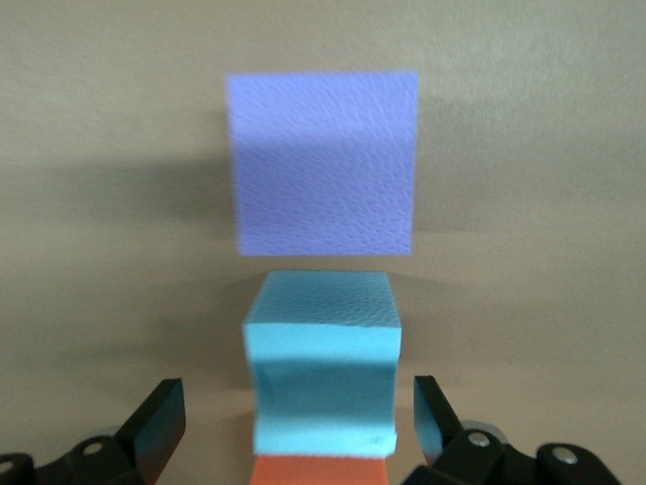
[request] What's the distance to the surface at column 588, row 92 from the camera position? Report lengths in inches.
[reply] By my estimate, the surface at column 588, row 92 is 6.8 inches from the camera.
[request] Depth comparison between the surface at column 156, row 172 and the surface at column 402, row 203: which is farther?
[reply] Between the surface at column 402, row 203 and the surface at column 156, row 172, the one that lies farther from the camera is the surface at column 156, row 172.
[request] How long would a straight line from the surface at column 384, row 348 to the surface at column 120, row 82 be? Report lengths in inches.
[reply] Measured point to point, the surface at column 384, row 348 and the surface at column 120, row 82 are 6.6 inches apart.
[request] which one closer to camera, the surface at column 465, row 430 or the surface at column 197, row 70?
[reply] In the comparison between the surface at column 465, row 430 and the surface at column 197, row 70, the closer to the camera is the surface at column 465, row 430.
[request] How far is the surface at column 156, row 172 to the surface at column 588, row 92? Report lengths in inches.
[reply] A string stretched from the surface at column 156, row 172 to the surface at column 588, row 92 would measure 8.0 inches.
[request] How far is the surface at column 384, row 348 from me, looking through this camera? Report lengths in inches.
[reply] The camera sees the surface at column 384, row 348 at a depth of 5.8 inches.
[request] Please tell me the depth of the surface at column 120, row 82 as seen from the camera. Report lengths in inches.
[reply] The surface at column 120, row 82 lies at roughly 7.1 inches from the camera.
